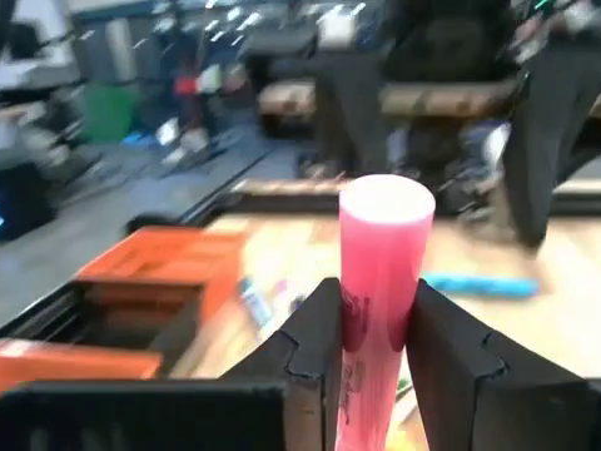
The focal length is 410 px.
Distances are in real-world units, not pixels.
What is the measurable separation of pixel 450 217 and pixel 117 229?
9.628 ft

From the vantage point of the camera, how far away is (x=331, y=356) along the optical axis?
0.068 metres

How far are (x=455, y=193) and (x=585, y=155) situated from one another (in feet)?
1.455

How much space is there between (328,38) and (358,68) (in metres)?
0.024

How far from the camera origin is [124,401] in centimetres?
3.7

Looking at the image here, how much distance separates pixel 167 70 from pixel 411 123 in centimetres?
465.3

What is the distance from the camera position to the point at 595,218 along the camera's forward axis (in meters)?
0.562

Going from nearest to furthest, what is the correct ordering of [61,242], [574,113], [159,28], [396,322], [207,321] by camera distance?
[396,322] < [574,113] < [207,321] < [61,242] < [159,28]

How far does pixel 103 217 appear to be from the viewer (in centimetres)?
338.5

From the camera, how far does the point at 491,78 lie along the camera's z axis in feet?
0.555

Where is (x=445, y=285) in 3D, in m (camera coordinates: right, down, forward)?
(0.160, 0.066, 0.435)

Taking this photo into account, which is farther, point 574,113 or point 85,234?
point 85,234

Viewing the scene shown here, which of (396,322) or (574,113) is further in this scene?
(574,113)

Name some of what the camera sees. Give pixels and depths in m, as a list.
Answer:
- pink marker (376,307): 0.083 m

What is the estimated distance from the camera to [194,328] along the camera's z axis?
1.277 ft

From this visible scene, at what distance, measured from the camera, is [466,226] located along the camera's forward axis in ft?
1.842

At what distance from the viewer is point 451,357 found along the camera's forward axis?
66 millimetres

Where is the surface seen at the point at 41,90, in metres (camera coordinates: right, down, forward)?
(-2.292, -1.200, 3.821)
